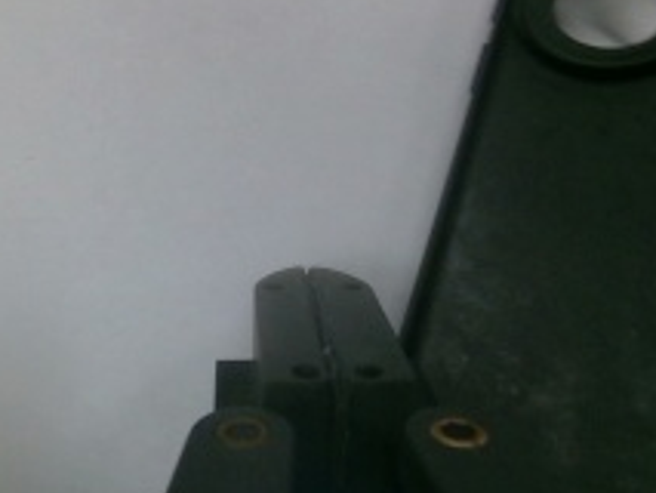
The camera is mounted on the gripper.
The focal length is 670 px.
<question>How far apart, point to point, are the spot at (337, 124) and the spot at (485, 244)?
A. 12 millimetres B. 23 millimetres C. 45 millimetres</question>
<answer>C.</answer>
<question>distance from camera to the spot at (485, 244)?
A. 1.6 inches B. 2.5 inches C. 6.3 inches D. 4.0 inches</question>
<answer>D.</answer>
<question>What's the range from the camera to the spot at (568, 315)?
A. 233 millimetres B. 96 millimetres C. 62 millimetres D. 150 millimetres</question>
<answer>B.</answer>
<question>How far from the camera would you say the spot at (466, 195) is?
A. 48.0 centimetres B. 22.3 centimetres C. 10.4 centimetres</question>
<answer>C.</answer>
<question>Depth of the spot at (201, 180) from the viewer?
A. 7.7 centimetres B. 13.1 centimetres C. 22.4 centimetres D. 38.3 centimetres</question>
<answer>B.</answer>
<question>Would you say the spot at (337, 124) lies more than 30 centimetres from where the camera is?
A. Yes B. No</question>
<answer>B.</answer>
